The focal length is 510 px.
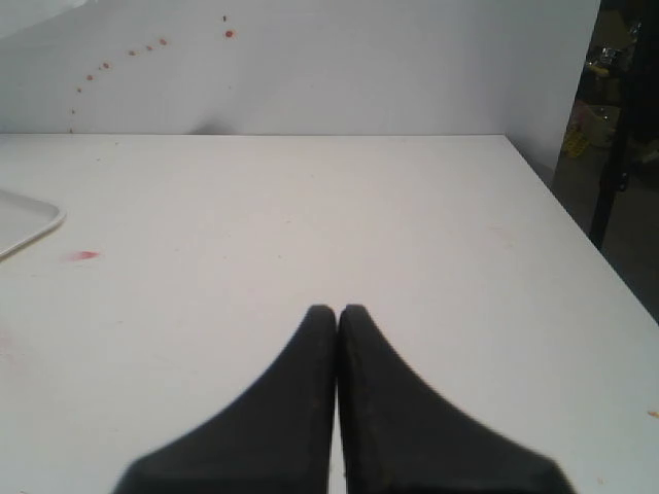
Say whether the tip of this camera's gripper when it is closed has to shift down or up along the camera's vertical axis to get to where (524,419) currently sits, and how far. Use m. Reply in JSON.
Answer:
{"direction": "down", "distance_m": 0.089}

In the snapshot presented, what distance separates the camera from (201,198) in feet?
1.883

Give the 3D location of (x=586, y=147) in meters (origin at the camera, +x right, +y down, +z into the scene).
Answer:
(1.291, -0.394, 2.565)

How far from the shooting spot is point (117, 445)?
0.304 meters

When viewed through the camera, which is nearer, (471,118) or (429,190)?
(429,190)

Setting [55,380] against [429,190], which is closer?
[55,380]

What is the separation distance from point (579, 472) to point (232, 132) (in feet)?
1.994

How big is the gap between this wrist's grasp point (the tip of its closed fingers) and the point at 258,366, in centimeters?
25.1

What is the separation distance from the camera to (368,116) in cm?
73.2

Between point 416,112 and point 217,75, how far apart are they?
0.930 feet

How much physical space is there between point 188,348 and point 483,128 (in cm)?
54.3

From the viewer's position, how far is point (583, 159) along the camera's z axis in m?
2.457

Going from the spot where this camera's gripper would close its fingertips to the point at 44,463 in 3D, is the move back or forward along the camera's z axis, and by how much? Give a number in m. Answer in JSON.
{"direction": "forward", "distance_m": 0.173}

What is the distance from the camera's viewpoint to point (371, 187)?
1.974ft

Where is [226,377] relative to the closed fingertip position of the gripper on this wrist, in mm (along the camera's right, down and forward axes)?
(-72, 70, 229)

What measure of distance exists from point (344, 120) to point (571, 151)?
2.223 m

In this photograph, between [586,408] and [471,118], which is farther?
[471,118]

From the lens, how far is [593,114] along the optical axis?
2.489 metres

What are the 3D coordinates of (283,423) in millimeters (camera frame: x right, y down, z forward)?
(-6, 26, 67)

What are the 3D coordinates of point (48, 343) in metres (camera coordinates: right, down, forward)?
(-0.204, 0.086, 0.375)

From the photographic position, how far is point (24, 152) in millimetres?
680

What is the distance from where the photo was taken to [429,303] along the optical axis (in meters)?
0.420

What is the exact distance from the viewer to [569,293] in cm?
43.5

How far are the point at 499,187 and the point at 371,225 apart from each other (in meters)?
0.183

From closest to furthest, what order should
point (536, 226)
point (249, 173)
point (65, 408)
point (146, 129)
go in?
1. point (65, 408)
2. point (536, 226)
3. point (249, 173)
4. point (146, 129)

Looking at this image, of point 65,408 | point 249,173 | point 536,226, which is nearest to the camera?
point 65,408

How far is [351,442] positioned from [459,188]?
0.547 m
